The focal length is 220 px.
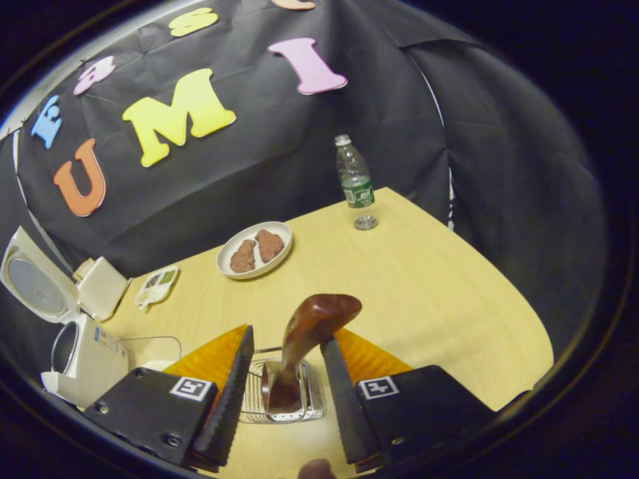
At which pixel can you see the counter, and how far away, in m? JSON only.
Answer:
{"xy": [423, 286], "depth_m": 0.294}

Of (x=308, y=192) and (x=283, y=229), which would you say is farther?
(x=308, y=192)

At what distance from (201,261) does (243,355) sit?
20.84 inches

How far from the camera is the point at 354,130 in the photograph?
0.614 metres

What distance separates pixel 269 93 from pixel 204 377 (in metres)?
0.725

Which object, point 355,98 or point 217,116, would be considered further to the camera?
point 355,98

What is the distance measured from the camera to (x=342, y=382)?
3.15 inches

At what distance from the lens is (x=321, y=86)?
1.670ft

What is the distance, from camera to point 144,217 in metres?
0.562

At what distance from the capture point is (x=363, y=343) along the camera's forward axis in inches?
4.47

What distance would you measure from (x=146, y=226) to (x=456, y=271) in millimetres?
884

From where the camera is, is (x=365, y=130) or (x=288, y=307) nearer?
(x=288, y=307)

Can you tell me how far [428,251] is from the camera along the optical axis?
35.2cm

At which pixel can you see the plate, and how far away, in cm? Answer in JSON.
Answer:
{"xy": [254, 250], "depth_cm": 50.7}

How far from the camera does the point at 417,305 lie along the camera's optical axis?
10.61 inches

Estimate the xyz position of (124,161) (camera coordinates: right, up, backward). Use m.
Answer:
(-0.649, 0.318, -0.456)

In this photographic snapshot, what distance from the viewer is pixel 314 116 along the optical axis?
0.564 metres

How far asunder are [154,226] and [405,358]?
810 mm

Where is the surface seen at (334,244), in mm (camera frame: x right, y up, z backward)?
(32, -12, -449)
